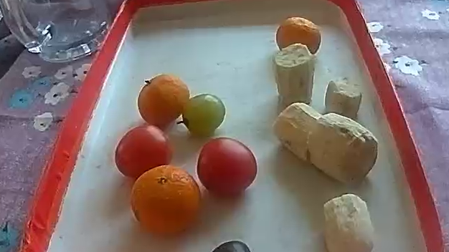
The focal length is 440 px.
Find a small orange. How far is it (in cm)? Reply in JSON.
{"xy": [166, 195], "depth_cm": 21.8}
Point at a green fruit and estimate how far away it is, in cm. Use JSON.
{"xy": [202, 114], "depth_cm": 28.1}
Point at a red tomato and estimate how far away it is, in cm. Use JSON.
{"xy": [227, 166], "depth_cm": 23.7}
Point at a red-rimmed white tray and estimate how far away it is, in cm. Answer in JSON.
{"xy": [206, 34], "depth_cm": 38.7}
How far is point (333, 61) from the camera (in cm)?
34.5
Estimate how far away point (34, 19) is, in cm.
35.6
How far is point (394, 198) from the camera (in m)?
0.241
